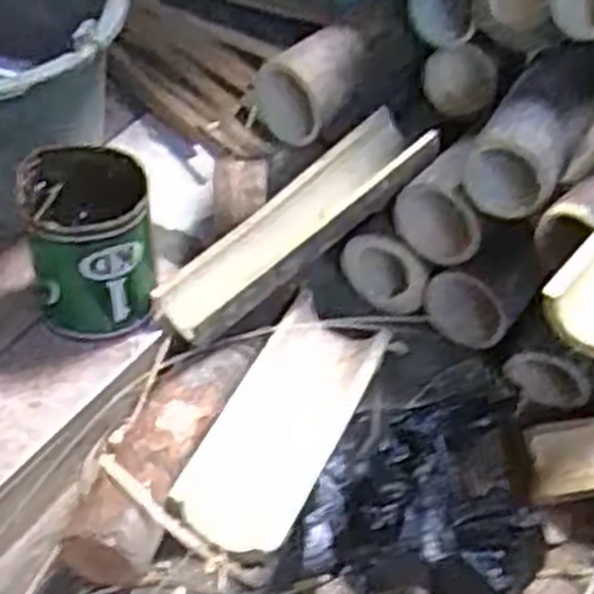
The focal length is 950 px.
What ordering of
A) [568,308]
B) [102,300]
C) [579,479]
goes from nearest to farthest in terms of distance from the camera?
[568,308], [579,479], [102,300]

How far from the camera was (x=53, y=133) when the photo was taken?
2.544 ft

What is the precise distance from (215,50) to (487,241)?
0.376 metres

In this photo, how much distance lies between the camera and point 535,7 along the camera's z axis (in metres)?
0.748

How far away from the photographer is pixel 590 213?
0.638 m

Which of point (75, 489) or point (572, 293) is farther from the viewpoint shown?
point (75, 489)

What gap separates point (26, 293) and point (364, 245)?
0.278 metres

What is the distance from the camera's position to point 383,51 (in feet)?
2.777

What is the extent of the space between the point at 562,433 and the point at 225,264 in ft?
0.925

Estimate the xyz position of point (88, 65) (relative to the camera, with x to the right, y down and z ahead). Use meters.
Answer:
(-0.156, -0.170, 0.732)

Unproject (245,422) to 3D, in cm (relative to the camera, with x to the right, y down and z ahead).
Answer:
(-4.0, 9.6, 72.1)

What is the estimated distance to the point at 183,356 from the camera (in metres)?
0.725

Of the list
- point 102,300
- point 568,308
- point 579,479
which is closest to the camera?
point 568,308

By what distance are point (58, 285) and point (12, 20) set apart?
28.0 cm

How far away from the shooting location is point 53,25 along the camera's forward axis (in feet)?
2.806

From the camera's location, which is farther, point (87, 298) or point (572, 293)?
point (87, 298)

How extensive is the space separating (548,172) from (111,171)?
30.9cm

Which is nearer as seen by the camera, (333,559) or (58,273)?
(333,559)

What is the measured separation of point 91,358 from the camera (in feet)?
2.384

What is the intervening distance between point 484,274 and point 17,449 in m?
0.373

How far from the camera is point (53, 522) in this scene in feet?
2.236

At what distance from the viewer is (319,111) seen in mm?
789

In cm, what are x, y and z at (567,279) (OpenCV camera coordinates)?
(16.1, -0.9, 59.2)
